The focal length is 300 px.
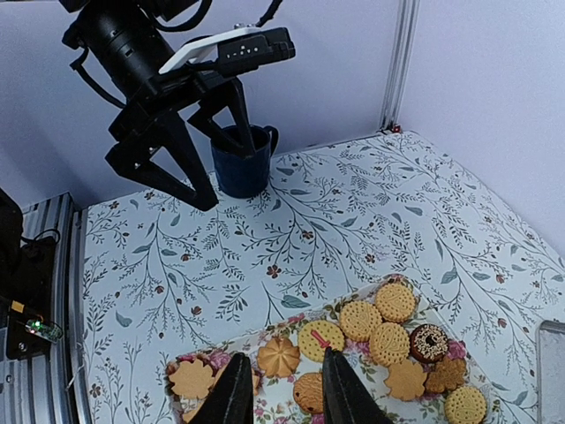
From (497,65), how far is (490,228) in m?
0.292

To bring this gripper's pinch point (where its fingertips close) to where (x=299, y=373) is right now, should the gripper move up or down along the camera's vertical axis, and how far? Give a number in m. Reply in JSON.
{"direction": "down", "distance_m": 0.107}

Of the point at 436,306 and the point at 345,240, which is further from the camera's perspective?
the point at 345,240

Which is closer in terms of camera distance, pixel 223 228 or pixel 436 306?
pixel 436 306

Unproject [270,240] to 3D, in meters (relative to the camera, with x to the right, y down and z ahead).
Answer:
(-0.017, 0.040, 0.399)

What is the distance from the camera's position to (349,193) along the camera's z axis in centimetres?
47.5

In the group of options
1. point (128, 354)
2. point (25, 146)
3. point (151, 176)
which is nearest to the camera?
point (151, 176)

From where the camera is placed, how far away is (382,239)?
403 millimetres

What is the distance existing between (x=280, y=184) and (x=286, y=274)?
0.580ft

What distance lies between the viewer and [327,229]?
1.368 ft

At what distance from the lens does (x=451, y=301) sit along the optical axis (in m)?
0.325

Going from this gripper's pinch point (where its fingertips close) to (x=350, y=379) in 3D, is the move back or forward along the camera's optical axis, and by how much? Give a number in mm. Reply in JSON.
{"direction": "back", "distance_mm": 19}

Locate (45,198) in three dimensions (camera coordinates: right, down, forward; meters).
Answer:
(-0.454, -0.023, 0.450)

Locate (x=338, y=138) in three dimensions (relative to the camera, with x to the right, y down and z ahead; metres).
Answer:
(0.128, -0.168, 0.681)

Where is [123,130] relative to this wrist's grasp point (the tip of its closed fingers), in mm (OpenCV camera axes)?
(-122, -112, 106)

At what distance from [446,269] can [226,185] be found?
1.115 feet

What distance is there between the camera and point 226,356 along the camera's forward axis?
0.903 feet

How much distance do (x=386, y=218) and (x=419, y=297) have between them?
14.7 centimetres

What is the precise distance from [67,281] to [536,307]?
0.663 meters

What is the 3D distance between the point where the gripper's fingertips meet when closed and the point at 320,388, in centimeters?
19.3

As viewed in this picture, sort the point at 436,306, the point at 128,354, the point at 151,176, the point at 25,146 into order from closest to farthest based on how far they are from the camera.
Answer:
the point at 151,176
the point at 128,354
the point at 436,306
the point at 25,146

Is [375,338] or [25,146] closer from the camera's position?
[375,338]

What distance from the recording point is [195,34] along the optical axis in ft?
1.348

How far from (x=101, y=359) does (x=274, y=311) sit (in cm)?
20.6

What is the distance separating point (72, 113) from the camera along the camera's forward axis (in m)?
0.394

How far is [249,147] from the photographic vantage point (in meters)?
0.296

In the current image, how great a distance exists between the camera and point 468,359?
254 millimetres
